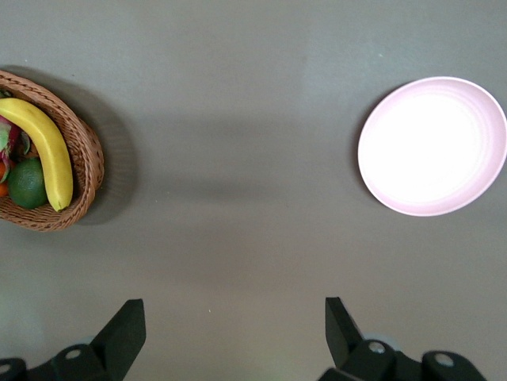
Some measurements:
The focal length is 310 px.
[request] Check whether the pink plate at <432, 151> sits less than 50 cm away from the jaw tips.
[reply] Yes.
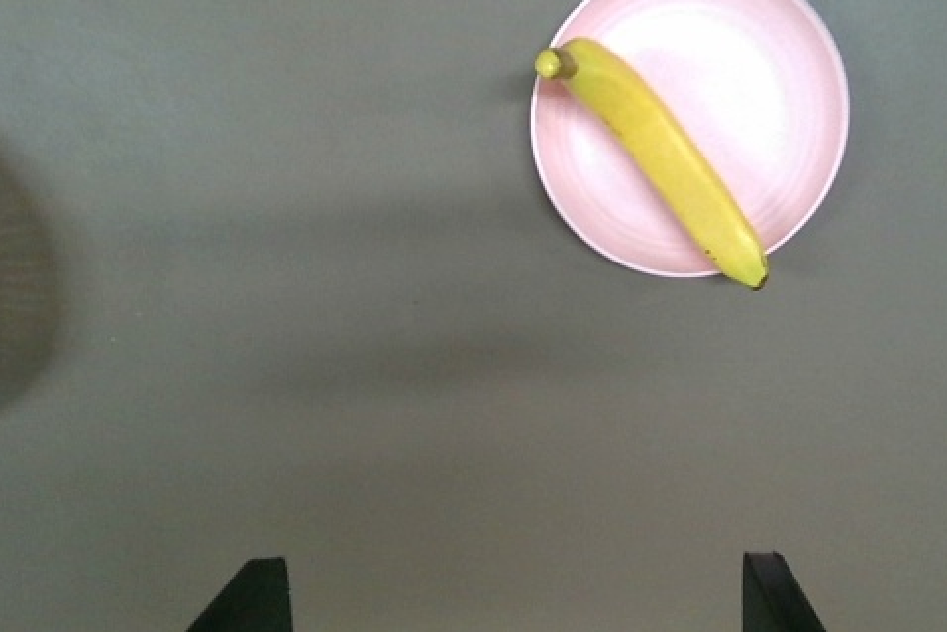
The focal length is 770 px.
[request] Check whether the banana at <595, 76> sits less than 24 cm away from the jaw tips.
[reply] No.
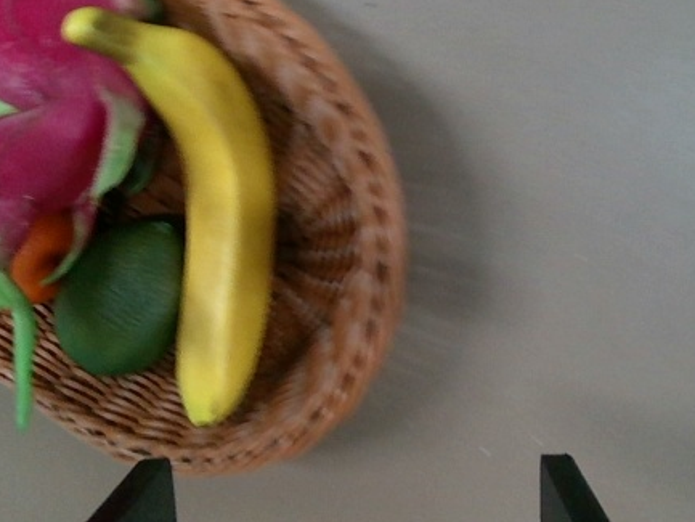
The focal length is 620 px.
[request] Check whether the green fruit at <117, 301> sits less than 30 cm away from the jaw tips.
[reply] Yes.
